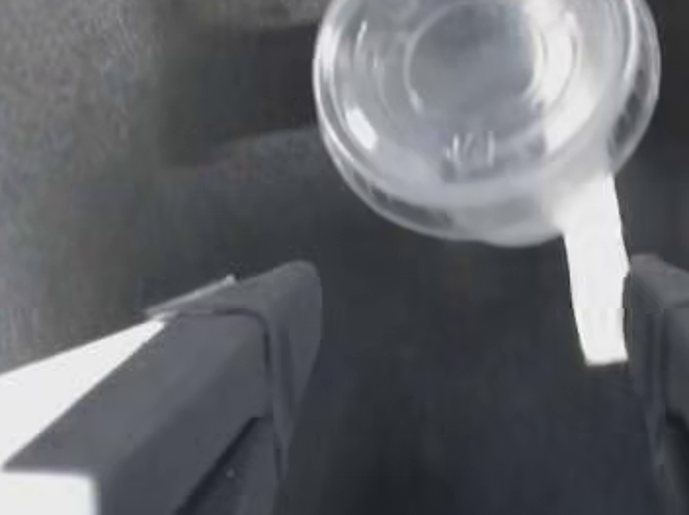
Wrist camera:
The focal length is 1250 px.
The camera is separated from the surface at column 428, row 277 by 18.6 cm.
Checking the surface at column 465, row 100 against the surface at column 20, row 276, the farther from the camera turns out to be the surface at column 20, row 276.
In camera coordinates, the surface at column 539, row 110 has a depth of 16.5 cm.
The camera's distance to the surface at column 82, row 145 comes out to 21.5 cm.
